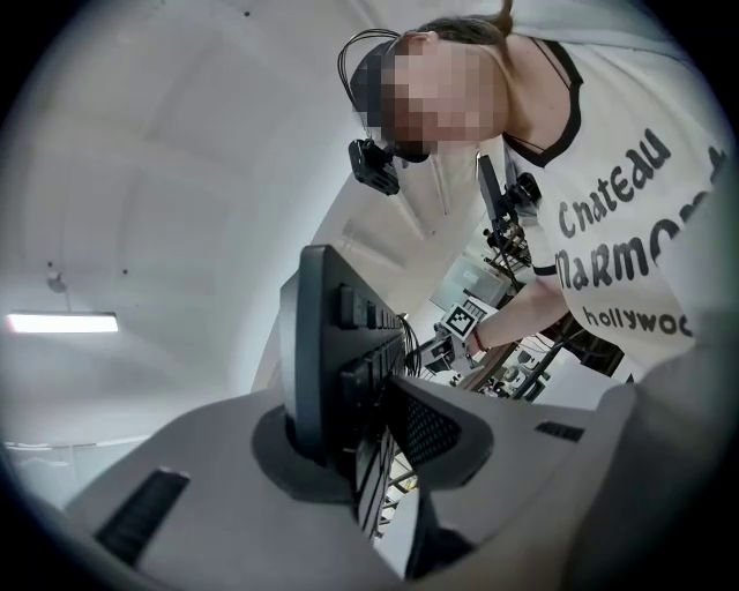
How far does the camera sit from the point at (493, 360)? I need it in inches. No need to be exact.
Looks like 26 inches.

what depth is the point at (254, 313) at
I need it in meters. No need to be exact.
Maybe 1.53 meters.

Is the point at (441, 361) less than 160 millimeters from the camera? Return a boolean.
False

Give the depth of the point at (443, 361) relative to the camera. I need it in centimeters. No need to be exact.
Roughly 38 centimeters.

